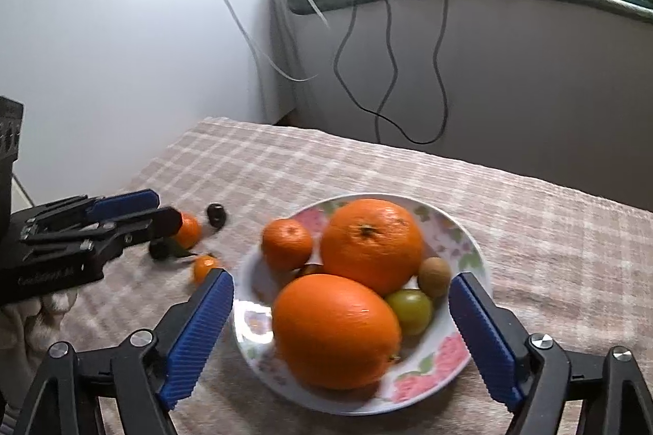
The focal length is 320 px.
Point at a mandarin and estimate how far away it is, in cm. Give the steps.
Position in the image: (286, 243)
Opposite edges: (261, 245), (313, 245)
Apparent size = 313 − 261 = 52 px
True size ≈ 3.8 cm
Distance from the camera = focal length × true size ÷ apparent size = 320 × 3.8 ÷ 52 = 23.4 cm
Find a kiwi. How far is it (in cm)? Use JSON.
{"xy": [435, 270], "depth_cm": 20.1}
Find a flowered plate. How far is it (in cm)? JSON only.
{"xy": [254, 328], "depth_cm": 19.7}
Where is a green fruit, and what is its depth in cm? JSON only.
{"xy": [409, 310], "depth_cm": 18.4}
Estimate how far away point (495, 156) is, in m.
0.60
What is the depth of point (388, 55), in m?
0.57
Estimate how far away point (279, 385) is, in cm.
15.9
